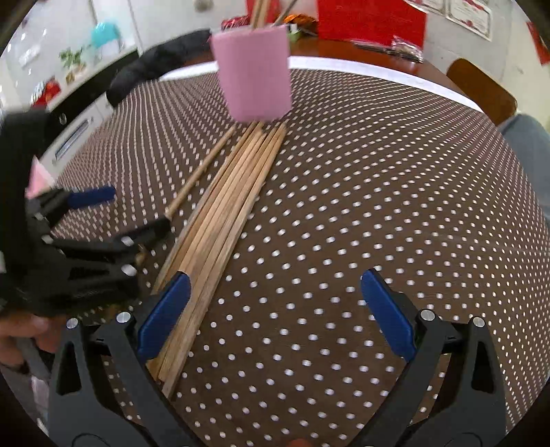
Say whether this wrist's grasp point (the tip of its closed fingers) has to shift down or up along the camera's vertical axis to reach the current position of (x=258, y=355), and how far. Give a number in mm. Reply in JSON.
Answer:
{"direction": "down", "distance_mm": 48}

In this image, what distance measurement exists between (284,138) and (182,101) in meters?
0.222

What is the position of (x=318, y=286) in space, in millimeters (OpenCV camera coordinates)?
(27, 47, 126)

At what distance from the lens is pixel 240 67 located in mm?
175

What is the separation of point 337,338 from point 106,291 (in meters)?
0.137

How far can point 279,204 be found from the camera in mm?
164

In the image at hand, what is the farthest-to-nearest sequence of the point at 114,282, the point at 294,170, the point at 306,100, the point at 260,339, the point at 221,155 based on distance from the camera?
the point at 306,100 > the point at 221,155 > the point at 294,170 > the point at 260,339 > the point at 114,282

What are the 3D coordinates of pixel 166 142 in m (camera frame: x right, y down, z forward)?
(-0.138, -0.087, 0.233)

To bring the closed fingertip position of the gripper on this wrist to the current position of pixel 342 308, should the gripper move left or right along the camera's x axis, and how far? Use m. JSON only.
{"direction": "right", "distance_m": 0.039}

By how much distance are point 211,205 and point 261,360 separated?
0.121 metres

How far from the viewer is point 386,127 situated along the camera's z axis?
0.210m

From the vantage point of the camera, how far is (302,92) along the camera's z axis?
0.272 metres

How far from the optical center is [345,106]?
0.243 metres

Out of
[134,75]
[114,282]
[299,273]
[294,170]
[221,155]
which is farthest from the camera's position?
[134,75]

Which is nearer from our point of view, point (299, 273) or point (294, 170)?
point (299, 273)

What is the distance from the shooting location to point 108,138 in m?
0.278

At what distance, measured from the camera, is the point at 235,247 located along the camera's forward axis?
0.148 metres

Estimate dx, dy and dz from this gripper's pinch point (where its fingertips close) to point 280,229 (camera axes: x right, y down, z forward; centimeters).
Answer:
(0.2, -2.4, 2.3)

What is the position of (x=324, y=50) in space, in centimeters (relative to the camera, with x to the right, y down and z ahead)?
(13.4, -44.6, 44.9)

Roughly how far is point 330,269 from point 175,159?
19.0 cm

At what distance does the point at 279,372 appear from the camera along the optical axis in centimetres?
9.7

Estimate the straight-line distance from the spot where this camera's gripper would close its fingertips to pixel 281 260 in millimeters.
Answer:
11

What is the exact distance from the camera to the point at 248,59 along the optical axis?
167 mm

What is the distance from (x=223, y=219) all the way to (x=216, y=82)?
31.4 cm

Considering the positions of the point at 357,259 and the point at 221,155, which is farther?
the point at 221,155

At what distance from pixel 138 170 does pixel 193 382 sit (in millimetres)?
226

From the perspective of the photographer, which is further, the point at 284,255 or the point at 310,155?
the point at 310,155
